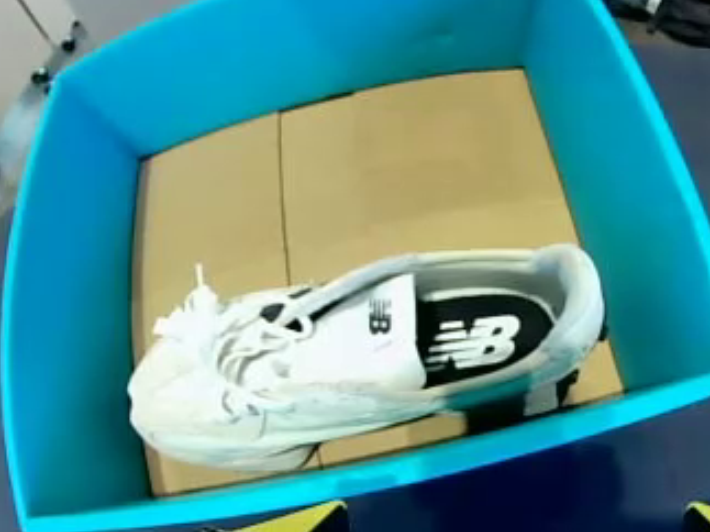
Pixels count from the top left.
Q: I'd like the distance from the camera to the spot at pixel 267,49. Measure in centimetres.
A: 32.0
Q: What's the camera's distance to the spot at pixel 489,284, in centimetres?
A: 25.3
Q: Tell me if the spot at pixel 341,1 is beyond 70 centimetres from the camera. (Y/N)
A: N
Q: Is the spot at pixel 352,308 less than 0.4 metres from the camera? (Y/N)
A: Y
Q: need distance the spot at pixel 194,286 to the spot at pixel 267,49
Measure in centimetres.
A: 18.1
